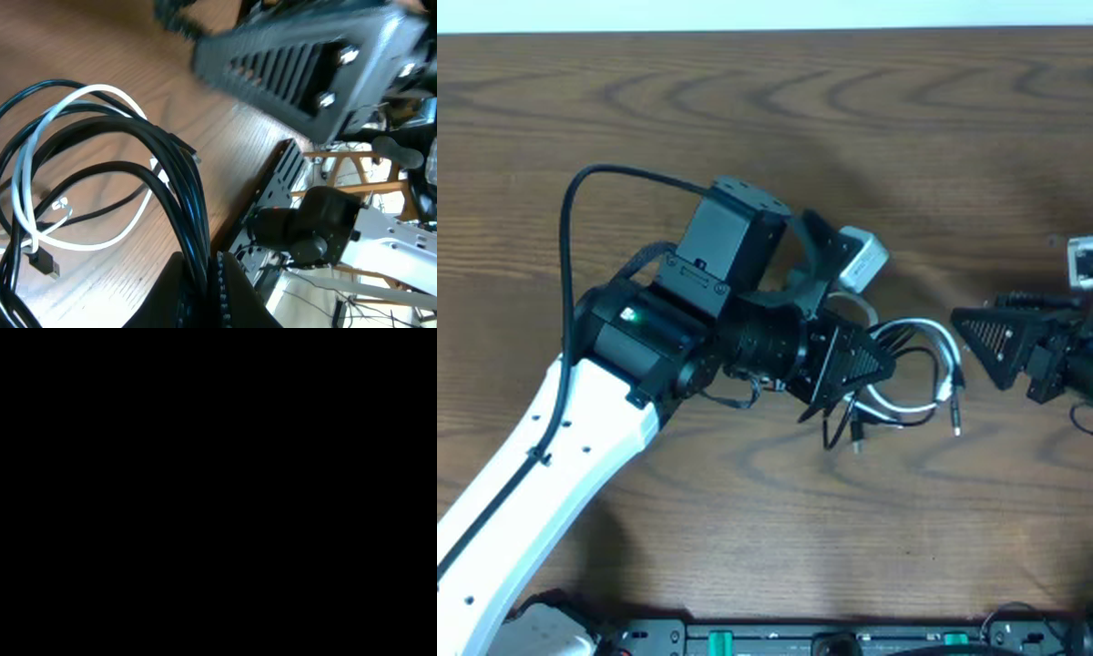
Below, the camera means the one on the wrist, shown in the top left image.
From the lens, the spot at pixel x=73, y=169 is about 29.9 centimeters away.
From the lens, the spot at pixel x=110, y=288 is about 31.2 centimeters away.
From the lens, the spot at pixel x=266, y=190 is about 48.7 centimeters away.
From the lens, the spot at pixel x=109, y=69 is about 34.2 centimeters away.
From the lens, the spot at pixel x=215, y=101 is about 46.3 centimeters away.
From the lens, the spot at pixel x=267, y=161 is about 54.1 centimeters away.
